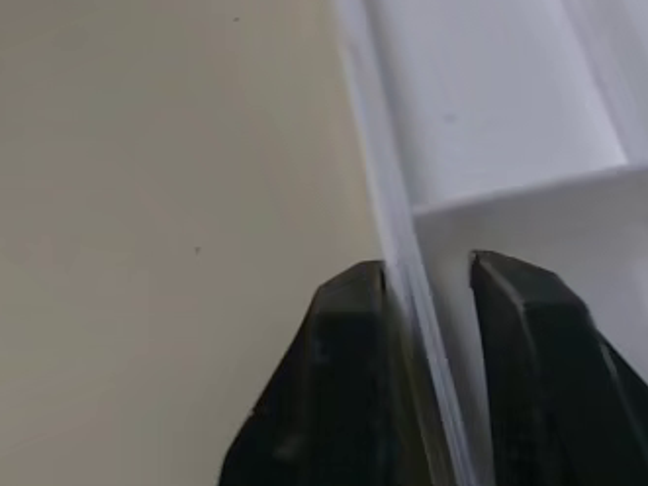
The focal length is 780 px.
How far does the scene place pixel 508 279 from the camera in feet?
0.27

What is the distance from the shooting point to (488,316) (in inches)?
3.27

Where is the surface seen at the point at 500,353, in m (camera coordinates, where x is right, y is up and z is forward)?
(0.018, -0.011, 0.080)

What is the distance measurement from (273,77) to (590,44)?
49 millimetres

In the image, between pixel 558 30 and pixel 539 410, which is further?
pixel 558 30

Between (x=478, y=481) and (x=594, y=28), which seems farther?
(x=594, y=28)

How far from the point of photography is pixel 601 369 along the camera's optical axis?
7.0 centimetres

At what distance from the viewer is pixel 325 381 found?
72mm

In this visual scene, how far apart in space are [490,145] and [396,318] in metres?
0.03

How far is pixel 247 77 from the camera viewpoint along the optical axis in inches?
4.79

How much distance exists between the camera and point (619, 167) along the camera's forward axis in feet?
0.35

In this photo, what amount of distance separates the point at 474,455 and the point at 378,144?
0.04 meters

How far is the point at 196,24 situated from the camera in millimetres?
126

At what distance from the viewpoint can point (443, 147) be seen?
0.358 ft

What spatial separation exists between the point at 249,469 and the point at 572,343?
0.03 meters

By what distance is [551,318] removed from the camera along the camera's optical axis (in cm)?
7.5

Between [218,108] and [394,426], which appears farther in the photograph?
[218,108]

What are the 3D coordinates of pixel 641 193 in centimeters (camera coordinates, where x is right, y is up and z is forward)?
(4.4, 0.7, 10.4)

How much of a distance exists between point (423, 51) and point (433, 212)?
28 mm

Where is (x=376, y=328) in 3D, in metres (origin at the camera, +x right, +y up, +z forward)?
(0.005, -0.008, 0.076)

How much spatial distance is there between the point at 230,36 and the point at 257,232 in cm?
3.6
